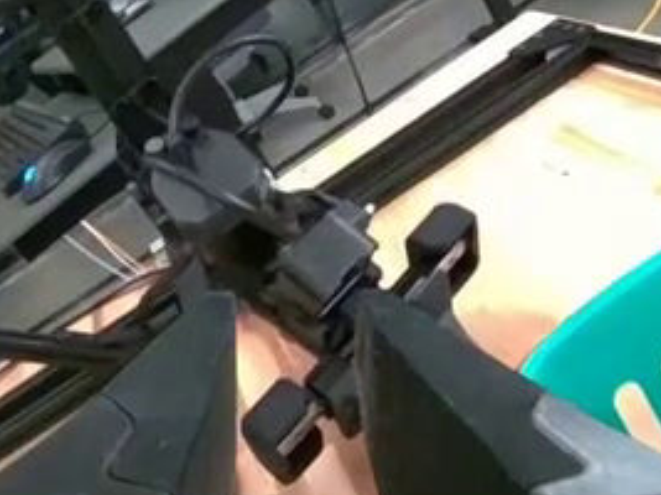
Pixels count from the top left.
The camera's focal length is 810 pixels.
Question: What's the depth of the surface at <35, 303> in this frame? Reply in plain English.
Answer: Maybe 298.7 cm.

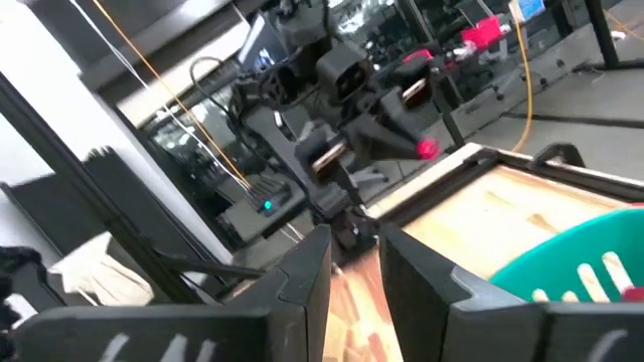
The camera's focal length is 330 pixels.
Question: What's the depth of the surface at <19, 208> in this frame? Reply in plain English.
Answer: Maybe 257.4 cm.

